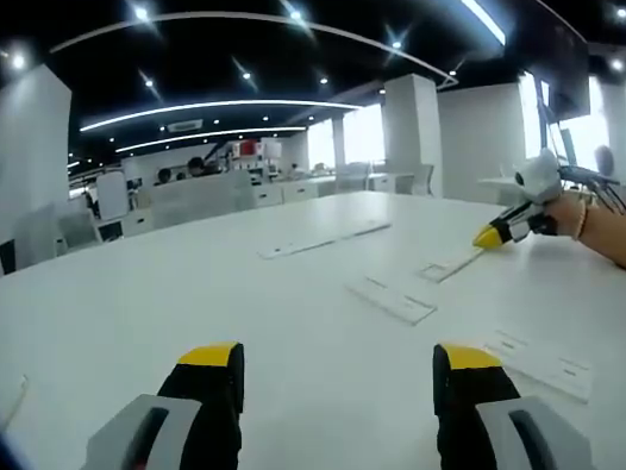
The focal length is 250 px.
Measured from the camera, the spot at pixel (x=300, y=146) is 5.9 metres away.
The spot at pixel (x=513, y=77) lies at roughly 2.6 metres from the camera.
The estimated distance from the spot at pixel (x=300, y=146) to the spot at pixel (x=511, y=68) is 5.0 metres.
